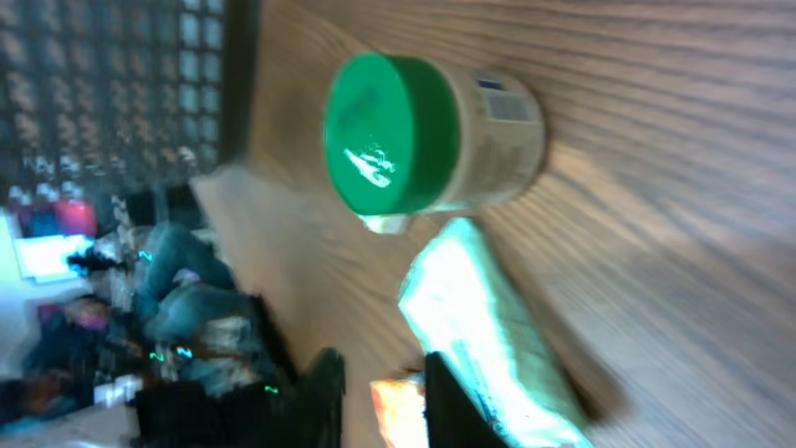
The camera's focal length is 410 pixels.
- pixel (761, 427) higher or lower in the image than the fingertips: lower
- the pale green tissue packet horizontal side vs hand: right
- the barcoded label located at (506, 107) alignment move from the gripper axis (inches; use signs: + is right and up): (1.8, 1.8)
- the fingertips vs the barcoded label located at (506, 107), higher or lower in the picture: lower
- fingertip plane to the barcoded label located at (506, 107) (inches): 4.0
